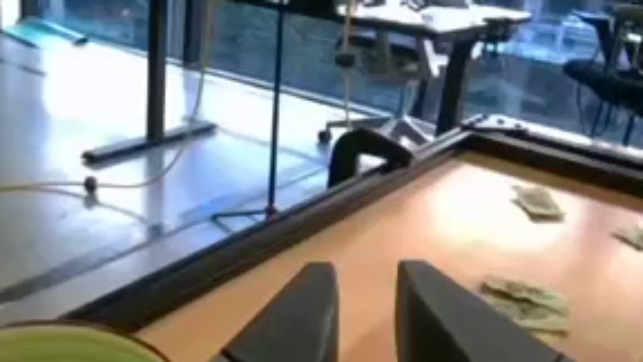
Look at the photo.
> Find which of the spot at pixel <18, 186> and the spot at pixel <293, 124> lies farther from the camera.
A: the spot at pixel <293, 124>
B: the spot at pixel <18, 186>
A
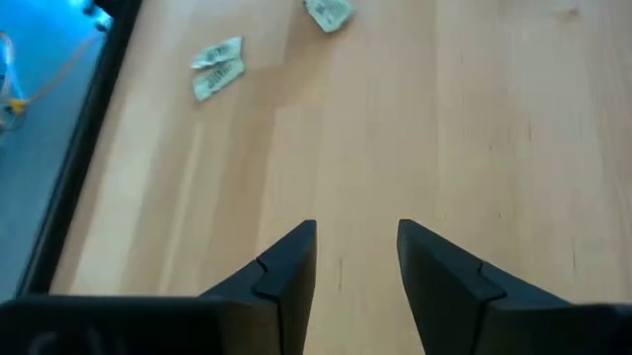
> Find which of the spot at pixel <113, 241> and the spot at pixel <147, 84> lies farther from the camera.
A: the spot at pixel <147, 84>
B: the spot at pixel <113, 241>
A
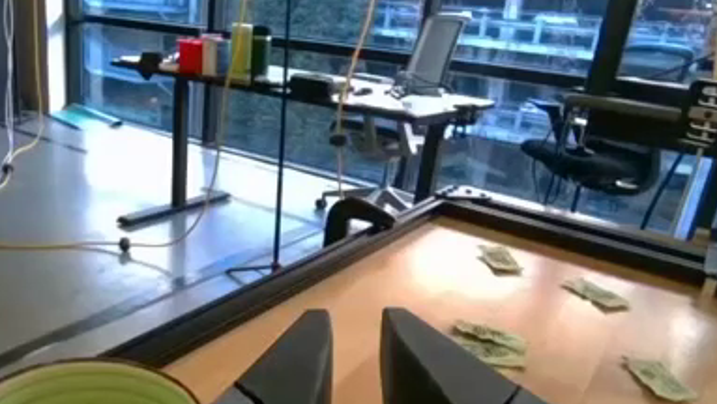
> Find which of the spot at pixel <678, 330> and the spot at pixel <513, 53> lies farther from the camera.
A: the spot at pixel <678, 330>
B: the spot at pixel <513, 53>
B
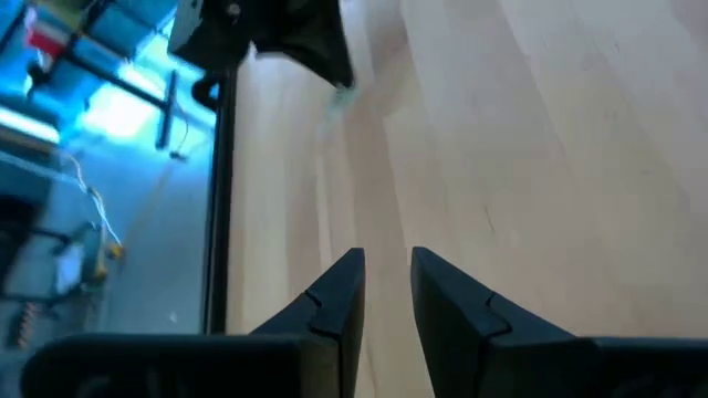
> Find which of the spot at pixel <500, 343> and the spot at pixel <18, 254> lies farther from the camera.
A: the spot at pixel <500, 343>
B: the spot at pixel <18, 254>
B
